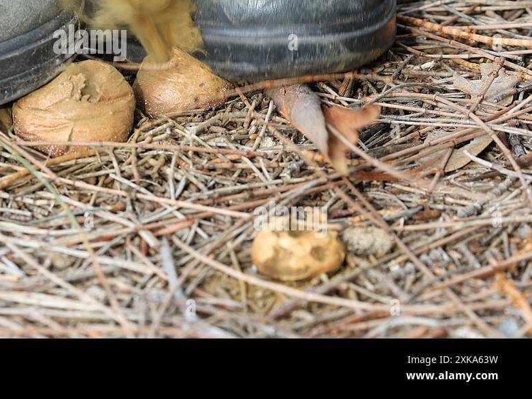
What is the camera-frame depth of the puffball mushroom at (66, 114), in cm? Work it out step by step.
Edges: (11, 108), (135, 108)
Real span parallel to the image plane ≈ 4.0 cm
Span in pixels = 135 - 11 = 124 px
Focal length ≈ 2800 px
Depth = focal length * real span / span in pixels = 2800 * 4.0 / 124 = 90.3 cm
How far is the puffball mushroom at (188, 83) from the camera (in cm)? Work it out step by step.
Edges: (137, 102), (229, 84)
Real span parallel to the image plane ≈ 3.1 cm
Span in pixels = sqrt((229 - 137)^2 + (102 - 84)^2) = 94 px
Depth = focal length * real span / span in pixels = 2800 * 3.1 / 94 = 92.3 cm
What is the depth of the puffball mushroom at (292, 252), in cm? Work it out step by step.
Edges: (250, 255), (345, 257)
Real span parallel to the image plane ≈ 2.9 cm
Span in pixels = sqrt((345 - 250)^2 + (257 - 255)^2) = 95 px
Depth = focal length * real span / span in pixels = 2800 * 2.9 / 95 = 85.5 cm
